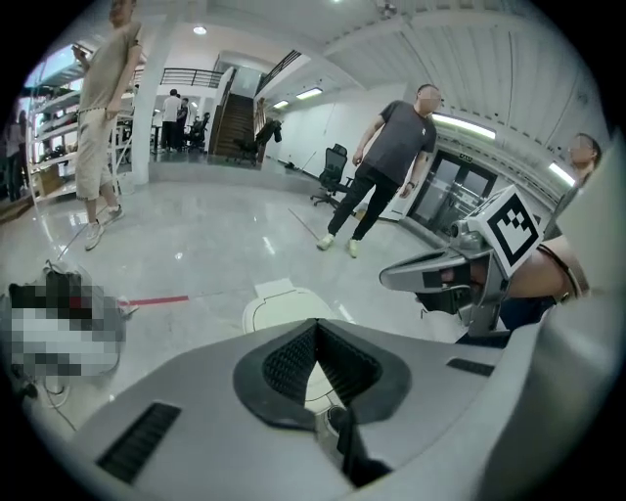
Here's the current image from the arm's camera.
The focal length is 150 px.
> What's the camera's distance to the bin at pixel (279,304)? Give it in centimeters. Answer in a sentence.
It's about 33.8 cm away.
> Distance from the spot at pixel (374,302) to the bin at pixel (279,304)? Give it in centimeters. Tell me briefly.
Approximately 91.5 cm.
> Which one's nearer, the spot at pixel (243,300) or the spot at pixel (191,153)? Answer in a sentence.
It looks like the spot at pixel (243,300) is nearer.
> does the camera sit more than 200 cm from the spot at pixel (374,302)
Yes or no?
No.
> Depth of the spot at pixel (361,267) from the viewer? Give it in centimeters. Answer in a sentence.
The spot at pixel (361,267) sits about 137.9 cm away.
> Depth reading at the spot at pixel (261,189)? Give it in centimeters. Answer in a sentence.
It's about 244.2 cm away.
> From where this photo was taken, how far away is the spot at pixel (390,153)? Give it in centimeters. Tell me briefly.
100.8 cm.
